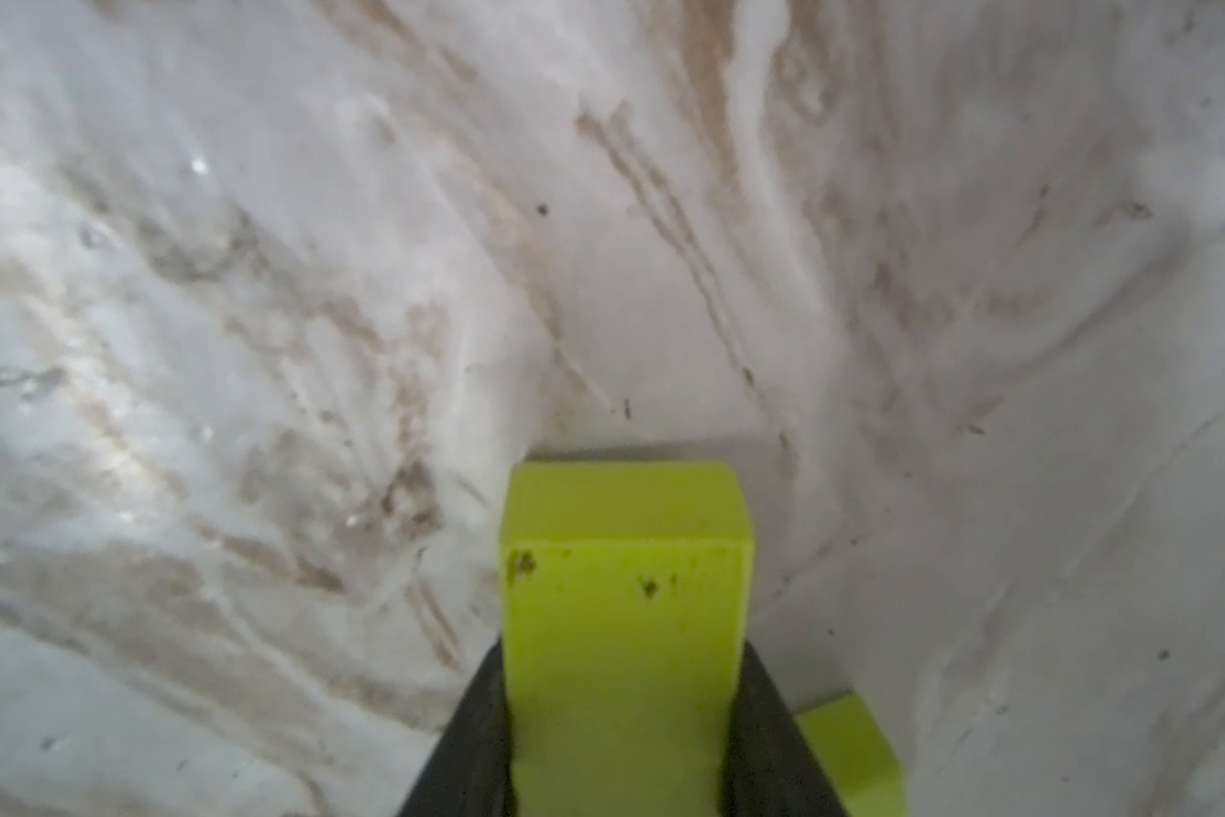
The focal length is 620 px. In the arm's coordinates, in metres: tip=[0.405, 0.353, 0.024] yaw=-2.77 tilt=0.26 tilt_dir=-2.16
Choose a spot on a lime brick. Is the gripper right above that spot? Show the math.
Lime brick: pixel (628, 619)
Where the gripper would land: (625, 676)
Gap right in the image ≈ -0.004 m
Gap up in the image ≈ 0.024 m
Image right, in the arm's axes = (cos(yaw), sin(yaw)) = (cos(-2.77), sin(-2.77)) = (-0.932, -0.363)
Image up, in the arm's axes = (-sin(yaw), cos(yaw)) = (0.363, -0.932)
Move = gap right × image right + gap up × image up = -0.004 × (-0.932, -0.363) + 0.024 × (0.363, -0.932) = (0.012, -0.021) m
New position = tip + move = (0.405, 0.353) + (0.012, -0.021) = (0.417, 0.332) m
Length of the move = √(0.012² + (-0.021)²) = 0.024 m
Lined up (within 0.02 m)? 0.024 ≥ 0.02, so no
